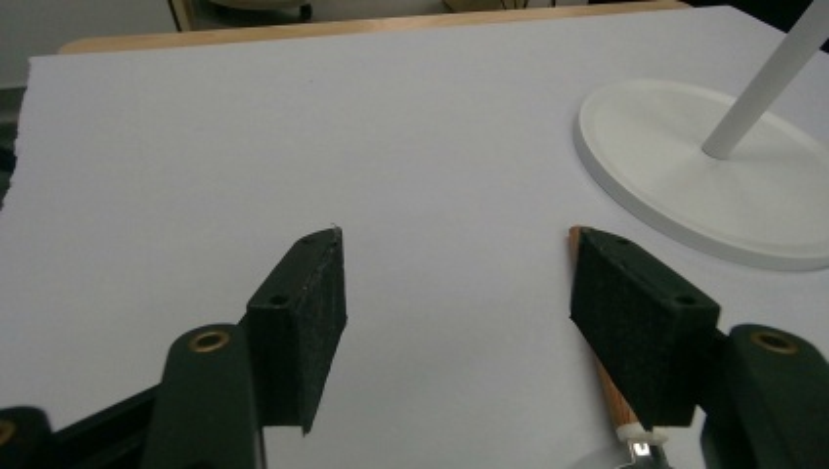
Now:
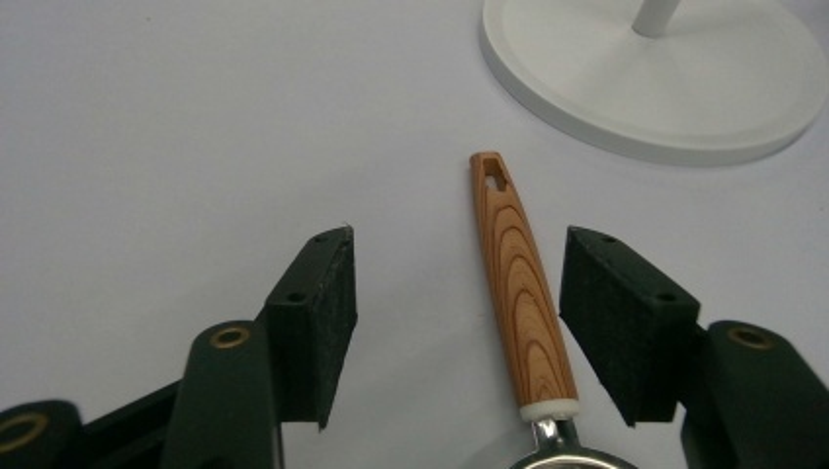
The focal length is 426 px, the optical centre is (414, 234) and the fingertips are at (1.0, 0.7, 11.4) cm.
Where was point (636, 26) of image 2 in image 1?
[705, 148]
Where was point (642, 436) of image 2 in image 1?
out of view
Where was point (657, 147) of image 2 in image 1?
[724, 246]
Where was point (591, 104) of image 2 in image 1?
[669, 203]
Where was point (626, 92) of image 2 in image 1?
[698, 199]
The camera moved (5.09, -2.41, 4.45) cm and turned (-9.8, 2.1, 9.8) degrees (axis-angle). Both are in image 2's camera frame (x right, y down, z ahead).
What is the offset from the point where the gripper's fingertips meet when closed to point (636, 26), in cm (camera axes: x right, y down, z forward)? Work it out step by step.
Match in image 1: (705, 148)
Lens distortion: small
Without the rotation = (705, 148) rotated by (9.8, -2.1, -9.8) degrees = (674, 22)
Parallax in x = 674 - 636 = 38 px
Pixels from centre = 674 - 414 = 260 px
Depth = (focal length * move right - pixels from centre * move ahead) / parallax = (426 * 5.09 - 260 * 4.45) / 38 = (2168.34 - 1157) / 38 = 1011.34 / 38 = 26.6 cm
Right of the camera ≈ 14.0 cm
Down from the camera ≈ -13.2 cm
From the fingertips = (right, down, depth) - fingertips = (14.0, -13.2, 26.6) - (1.0, 0.7, 11.4) = (13.0, -13.9, 15.2) cm
Between the fingers? no
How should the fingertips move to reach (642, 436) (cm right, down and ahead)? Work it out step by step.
Match in image 1: out of view, so can't triangulate
Depth ≈ 14.8 cm
Right of the camera = (x - centre x) * depth / focal length = (642 - 414) * 14.8 / 426 = 7.9 cm
Down from the camera = (y - centre y) * depth / focal length = (436 - 234) * 14.8 / 426 = 7.0 cm
From the fingertips = (right, down, depth) - fingertips = (7.9, 7.0, 14.8) - (1.0, 0.7, 11.4) = (6.9, 6.3, 3.4) cm
Between the fingers? no
